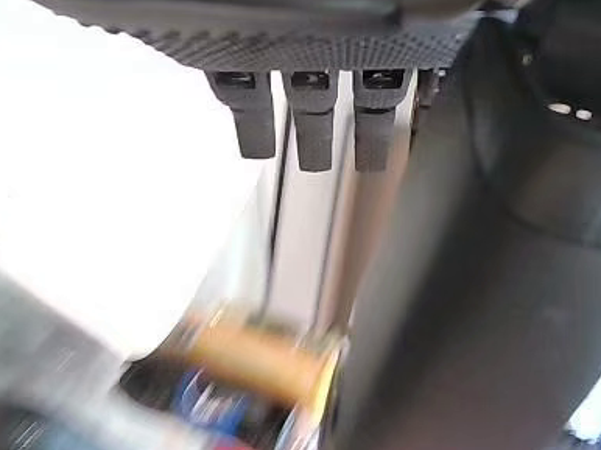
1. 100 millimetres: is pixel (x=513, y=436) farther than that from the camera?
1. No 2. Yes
1
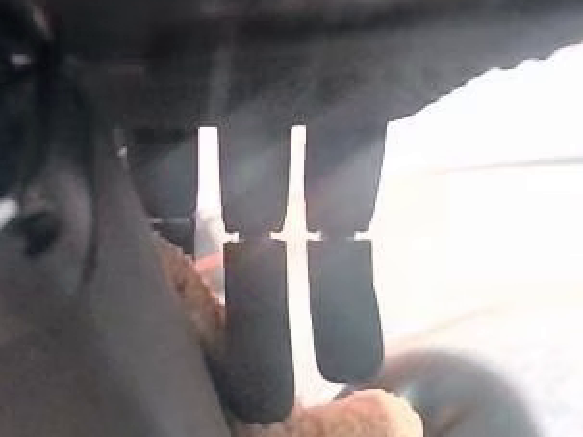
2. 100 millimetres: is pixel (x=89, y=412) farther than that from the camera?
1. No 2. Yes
1
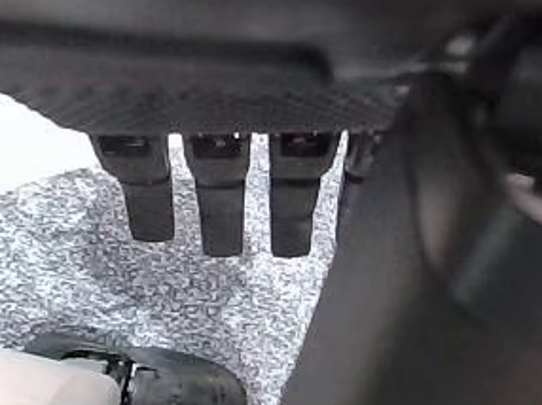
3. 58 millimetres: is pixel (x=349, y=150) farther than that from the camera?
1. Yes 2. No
1
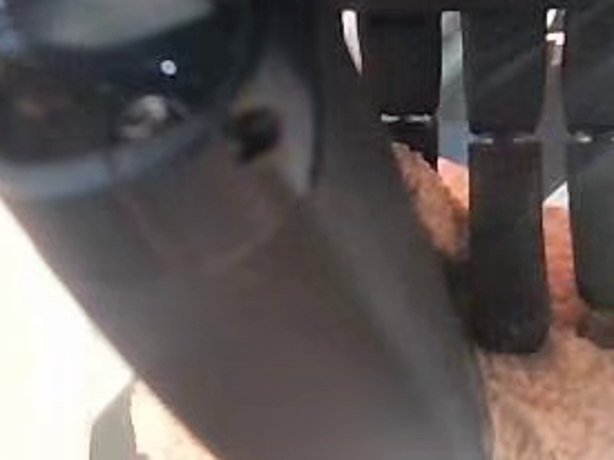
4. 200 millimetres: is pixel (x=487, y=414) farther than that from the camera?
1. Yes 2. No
2
